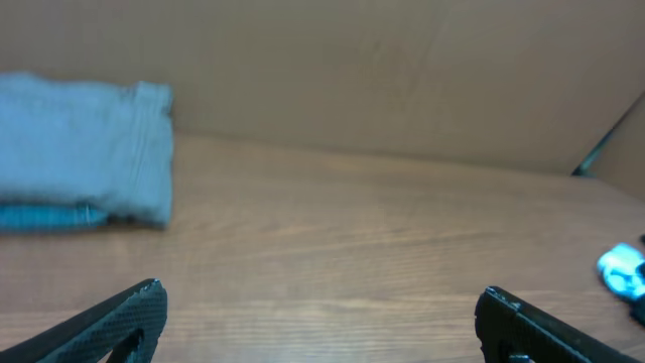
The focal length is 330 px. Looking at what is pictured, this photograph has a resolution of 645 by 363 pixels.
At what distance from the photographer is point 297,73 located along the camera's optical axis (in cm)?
56.7

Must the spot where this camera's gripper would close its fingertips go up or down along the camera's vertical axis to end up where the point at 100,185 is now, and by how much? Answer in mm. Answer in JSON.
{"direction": "up", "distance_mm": 31}

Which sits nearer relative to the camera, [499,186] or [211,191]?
[211,191]

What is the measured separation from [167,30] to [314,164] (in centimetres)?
31.3

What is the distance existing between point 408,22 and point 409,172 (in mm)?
278

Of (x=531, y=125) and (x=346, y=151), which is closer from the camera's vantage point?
(x=346, y=151)

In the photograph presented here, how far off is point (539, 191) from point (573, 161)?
0.244 m

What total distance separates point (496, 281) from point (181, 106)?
1.811 ft

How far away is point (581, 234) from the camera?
1.964 feet

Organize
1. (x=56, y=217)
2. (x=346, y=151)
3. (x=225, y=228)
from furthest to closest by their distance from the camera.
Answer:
(x=346, y=151) > (x=225, y=228) > (x=56, y=217)

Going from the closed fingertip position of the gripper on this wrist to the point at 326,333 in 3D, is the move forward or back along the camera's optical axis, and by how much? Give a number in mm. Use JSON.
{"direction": "forward", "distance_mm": 209}

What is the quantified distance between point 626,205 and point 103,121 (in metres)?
1.093

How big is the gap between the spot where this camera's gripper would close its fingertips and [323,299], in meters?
0.257

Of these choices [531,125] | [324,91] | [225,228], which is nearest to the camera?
[225,228]

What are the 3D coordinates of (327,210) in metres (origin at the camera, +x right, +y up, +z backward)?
(0.005, -0.041, -0.481)

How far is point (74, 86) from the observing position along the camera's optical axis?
0.454 m

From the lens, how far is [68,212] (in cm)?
31.8

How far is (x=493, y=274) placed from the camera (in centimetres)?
43.8

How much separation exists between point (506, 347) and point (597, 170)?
1.143 metres

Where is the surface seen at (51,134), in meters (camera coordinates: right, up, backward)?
(-0.289, 0.051, -0.345)

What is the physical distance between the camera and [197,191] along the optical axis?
17.63 inches

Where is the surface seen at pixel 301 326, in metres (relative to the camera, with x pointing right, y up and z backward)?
(-0.020, -0.134, -0.304)

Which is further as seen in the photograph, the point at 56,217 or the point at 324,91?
the point at 324,91

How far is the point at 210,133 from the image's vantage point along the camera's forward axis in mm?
599

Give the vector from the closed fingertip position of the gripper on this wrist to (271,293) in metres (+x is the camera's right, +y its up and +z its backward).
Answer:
(-0.051, -0.078, -0.233)

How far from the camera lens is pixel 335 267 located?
0.382m

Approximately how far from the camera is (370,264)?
0.399m
